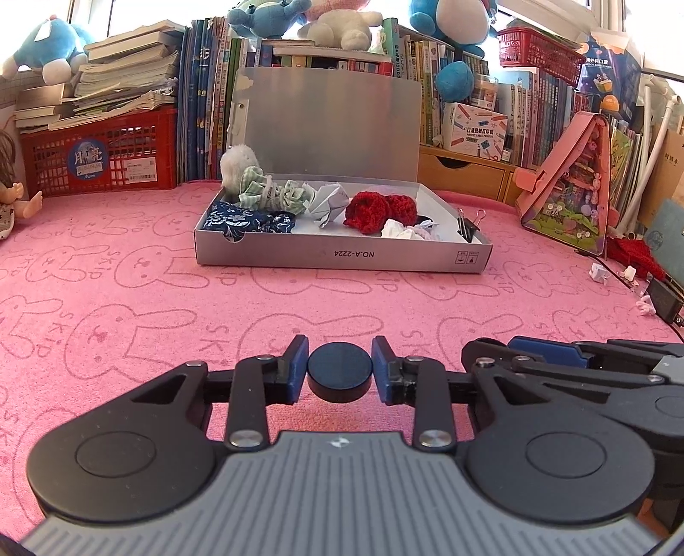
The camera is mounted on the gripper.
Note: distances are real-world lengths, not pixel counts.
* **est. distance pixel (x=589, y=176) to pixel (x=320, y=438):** 0.596m
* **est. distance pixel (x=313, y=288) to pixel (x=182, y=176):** 0.375m
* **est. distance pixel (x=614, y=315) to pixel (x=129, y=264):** 0.549m
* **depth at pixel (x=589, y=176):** 0.416m
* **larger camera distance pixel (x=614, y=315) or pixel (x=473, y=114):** pixel (x=473, y=114)
